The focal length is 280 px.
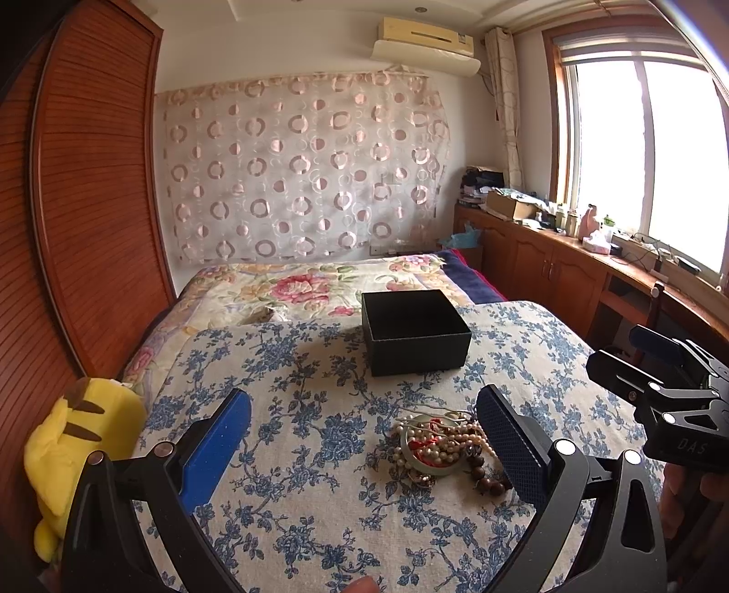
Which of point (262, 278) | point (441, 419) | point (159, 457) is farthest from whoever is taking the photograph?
point (262, 278)

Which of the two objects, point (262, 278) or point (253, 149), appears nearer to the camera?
point (262, 278)

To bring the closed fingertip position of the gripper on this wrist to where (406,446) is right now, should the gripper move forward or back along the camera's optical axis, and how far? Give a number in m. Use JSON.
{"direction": "forward", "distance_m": 0.108}

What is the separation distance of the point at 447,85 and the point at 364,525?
2644 millimetres

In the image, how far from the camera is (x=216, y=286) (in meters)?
1.192

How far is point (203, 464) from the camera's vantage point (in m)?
0.067

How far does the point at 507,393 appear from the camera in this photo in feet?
1.019

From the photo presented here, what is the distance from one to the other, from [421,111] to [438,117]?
15.9cm

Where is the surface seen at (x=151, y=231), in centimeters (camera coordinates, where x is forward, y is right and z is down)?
(96.0, -95.5, -35.3)

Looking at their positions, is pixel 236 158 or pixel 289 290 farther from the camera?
pixel 236 158

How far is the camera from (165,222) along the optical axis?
175.1 cm

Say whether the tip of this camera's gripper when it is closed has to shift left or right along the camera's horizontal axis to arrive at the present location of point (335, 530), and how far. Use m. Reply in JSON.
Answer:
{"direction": "left", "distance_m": 0.024}

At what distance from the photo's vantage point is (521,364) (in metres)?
0.357

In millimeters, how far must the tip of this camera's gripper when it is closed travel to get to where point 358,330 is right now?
312

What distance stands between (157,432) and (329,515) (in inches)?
8.80

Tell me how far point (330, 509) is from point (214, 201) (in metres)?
2.191

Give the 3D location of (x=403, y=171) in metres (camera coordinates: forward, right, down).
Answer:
(2.001, 0.306, -1.088)

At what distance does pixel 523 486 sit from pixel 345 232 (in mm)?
2217

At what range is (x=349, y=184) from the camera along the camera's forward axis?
198.9cm

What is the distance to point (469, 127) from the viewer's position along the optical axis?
1.915 metres

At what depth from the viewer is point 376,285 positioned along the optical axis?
1.277 meters

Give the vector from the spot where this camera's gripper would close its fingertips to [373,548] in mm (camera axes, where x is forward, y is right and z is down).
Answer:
(33, 8, 154)

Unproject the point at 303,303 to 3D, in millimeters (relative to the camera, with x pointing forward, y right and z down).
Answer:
(1136, -250, -30)

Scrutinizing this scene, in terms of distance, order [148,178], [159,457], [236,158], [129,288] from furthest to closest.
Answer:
[236,158]
[148,178]
[129,288]
[159,457]

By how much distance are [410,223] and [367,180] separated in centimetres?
49.5

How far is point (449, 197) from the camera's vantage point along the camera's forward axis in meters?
2.187
